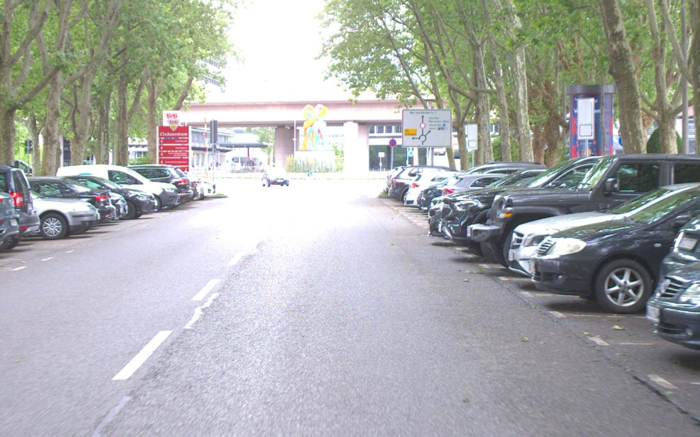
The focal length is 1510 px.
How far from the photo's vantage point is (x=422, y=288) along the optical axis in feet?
64.4

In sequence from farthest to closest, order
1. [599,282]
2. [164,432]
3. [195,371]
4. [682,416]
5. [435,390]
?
1. [599,282]
2. [195,371]
3. [435,390]
4. [682,416]
5. [164,432]

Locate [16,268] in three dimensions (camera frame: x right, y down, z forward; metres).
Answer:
(-5.35, 0.79, 24.34)

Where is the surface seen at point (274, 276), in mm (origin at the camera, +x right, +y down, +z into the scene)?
(-1071, 811, 21419)

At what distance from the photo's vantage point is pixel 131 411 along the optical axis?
9.77 metres

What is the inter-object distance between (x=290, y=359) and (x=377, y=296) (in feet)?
20.1

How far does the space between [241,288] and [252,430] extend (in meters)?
10.1

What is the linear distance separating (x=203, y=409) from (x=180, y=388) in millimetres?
1000

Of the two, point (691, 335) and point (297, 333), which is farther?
point (297, 333)

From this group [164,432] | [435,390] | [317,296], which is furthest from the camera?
[317,296]

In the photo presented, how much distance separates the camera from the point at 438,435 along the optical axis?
8907 millimetres

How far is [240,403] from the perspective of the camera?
10022 millimetres

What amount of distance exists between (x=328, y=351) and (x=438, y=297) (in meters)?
5.76

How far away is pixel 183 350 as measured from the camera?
42.6 feet

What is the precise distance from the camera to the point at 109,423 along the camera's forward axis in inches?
361

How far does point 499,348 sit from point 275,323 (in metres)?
2.63

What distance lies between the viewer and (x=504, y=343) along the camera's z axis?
44.8 feet

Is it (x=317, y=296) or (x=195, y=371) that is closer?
(x=195, y=371)

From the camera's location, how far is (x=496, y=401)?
10.1m

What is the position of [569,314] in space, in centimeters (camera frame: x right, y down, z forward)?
(240, 104, 1657)

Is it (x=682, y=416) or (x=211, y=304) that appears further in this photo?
(x=211, y=304)

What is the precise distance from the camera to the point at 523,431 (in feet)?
30.3

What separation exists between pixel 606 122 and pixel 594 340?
1274 inches
